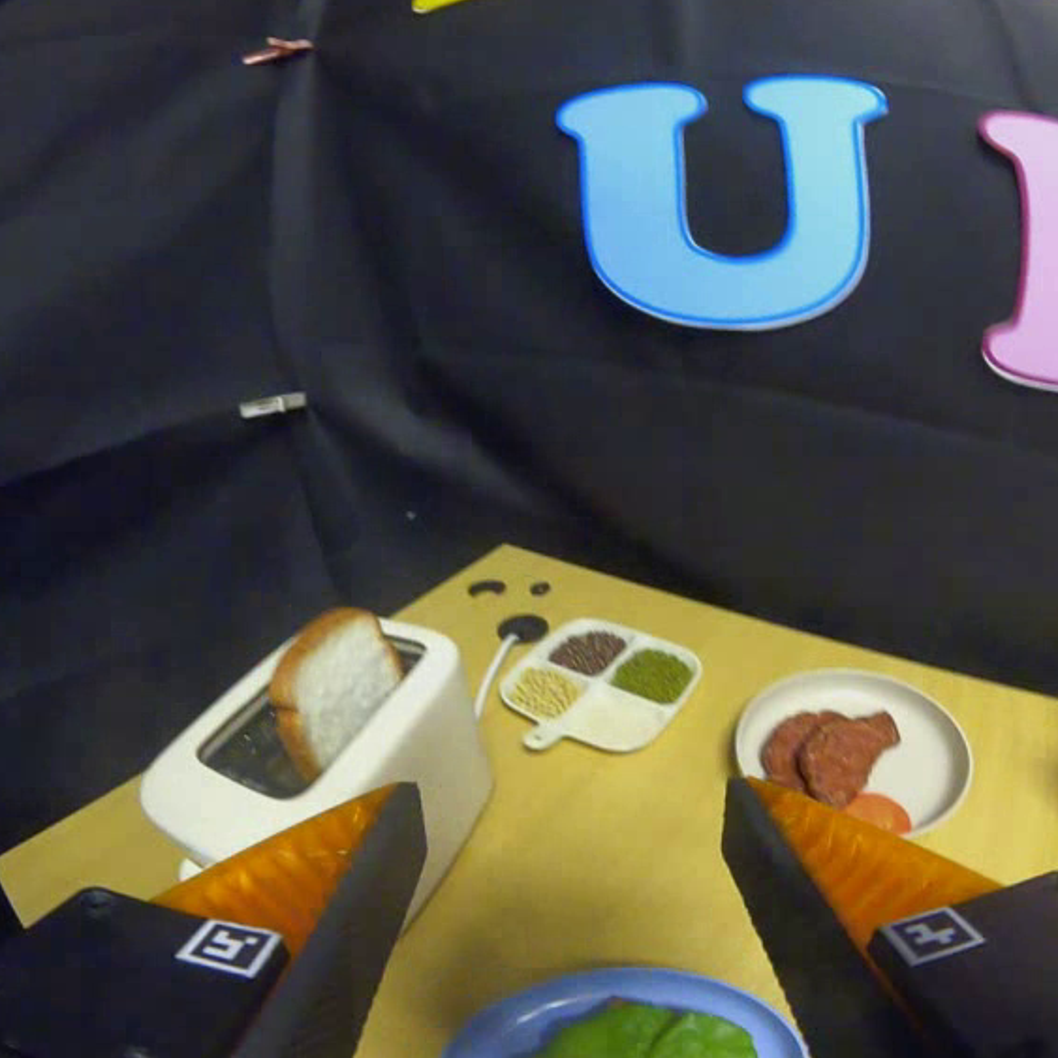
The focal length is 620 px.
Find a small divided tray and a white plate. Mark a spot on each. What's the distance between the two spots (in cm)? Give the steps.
Small divided tray: at (600, 684), depth ≈ 54.3 cm
White plate: at (925, 769), depth ≈ 41.8 cm
Offset across the image ≈ 27.2 cm
Depth offset = 54.3 - 41.8 = 12.5 cm
Straight-line distance = √(offset across the image² + depth offset²) = √(27.2² + 12.5²) = 29.9 cm
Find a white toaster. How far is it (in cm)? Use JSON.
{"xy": [215, 792], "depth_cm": 25.7}
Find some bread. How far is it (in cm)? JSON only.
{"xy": [341, 669], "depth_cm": 31.7}
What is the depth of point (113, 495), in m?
0.671
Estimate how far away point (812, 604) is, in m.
0.658
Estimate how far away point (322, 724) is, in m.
0.293
